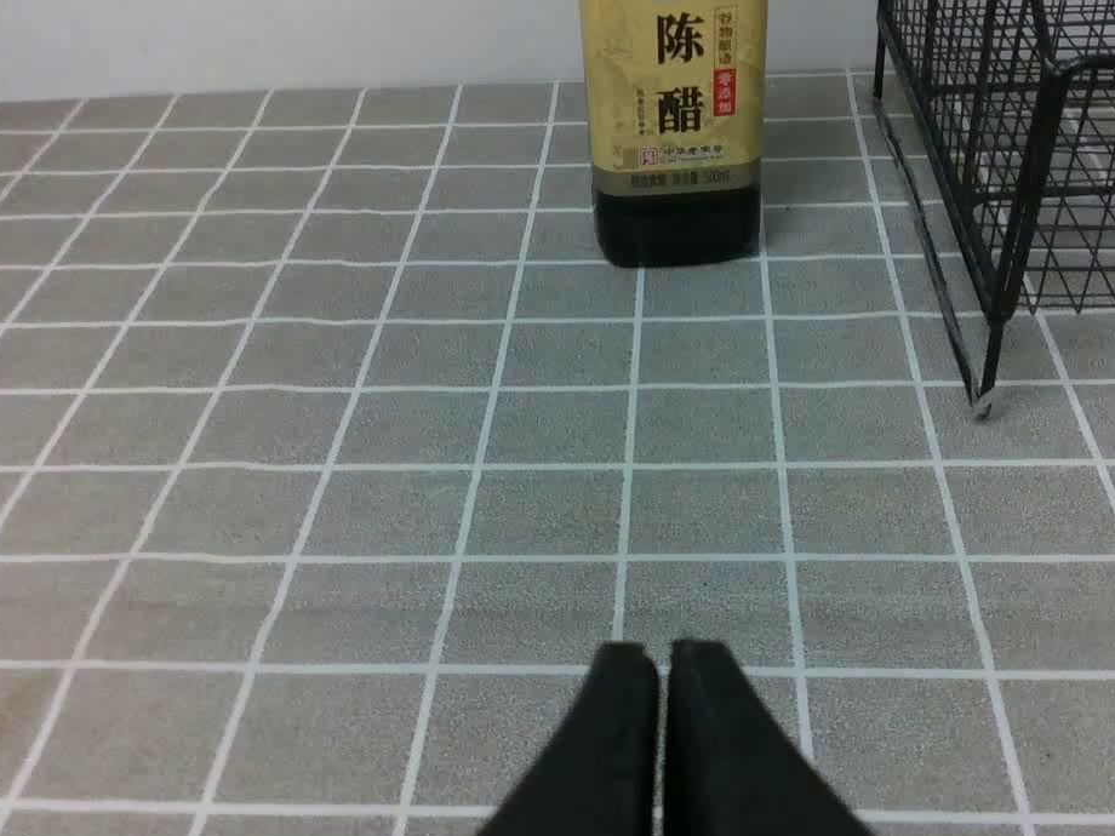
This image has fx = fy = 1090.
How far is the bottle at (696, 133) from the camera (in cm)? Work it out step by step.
True span: about 6.1 cm
Edges: (589, 133), (761, 133)
Span in pixels = 761 - 589 = 172 px
Distance = focal length * true span / span in pixels = 1090 * 6.1 / 172 = 38.7 cm
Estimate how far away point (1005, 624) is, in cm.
29.2
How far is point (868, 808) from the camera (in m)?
0.254
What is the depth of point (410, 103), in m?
0.538
